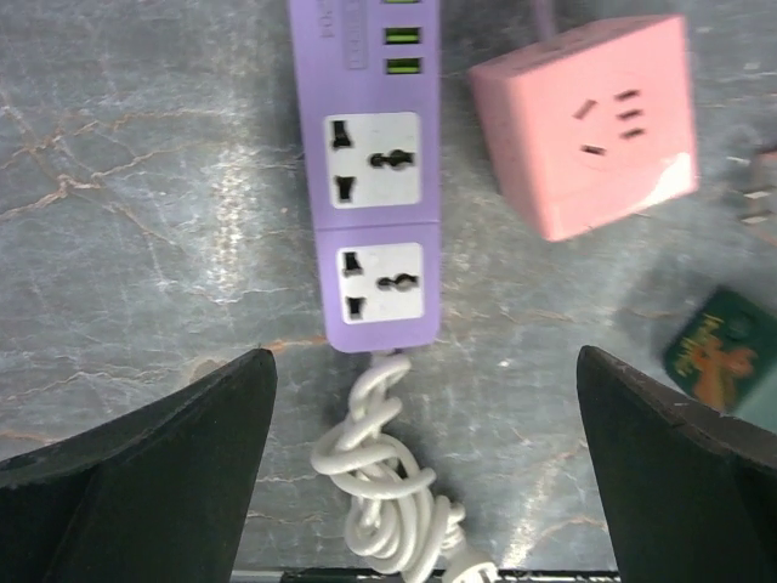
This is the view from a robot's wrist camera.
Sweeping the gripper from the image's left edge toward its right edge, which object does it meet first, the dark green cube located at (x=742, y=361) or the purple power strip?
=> The purple power strip.
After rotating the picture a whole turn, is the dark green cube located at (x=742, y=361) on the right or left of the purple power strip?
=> Right.
